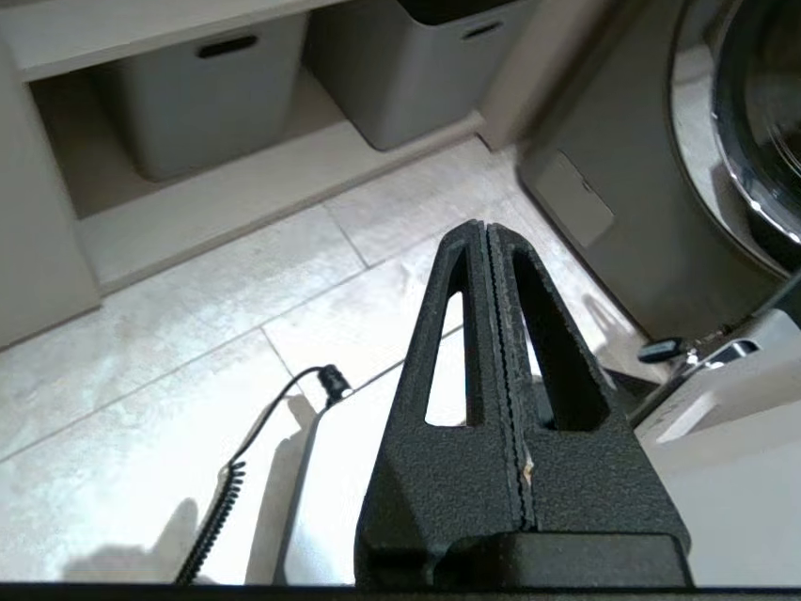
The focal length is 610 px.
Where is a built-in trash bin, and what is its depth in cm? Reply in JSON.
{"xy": [407, 49], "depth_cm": 89.5}
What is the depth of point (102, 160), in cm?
94.3
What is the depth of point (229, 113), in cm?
91.6
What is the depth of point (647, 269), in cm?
103.4
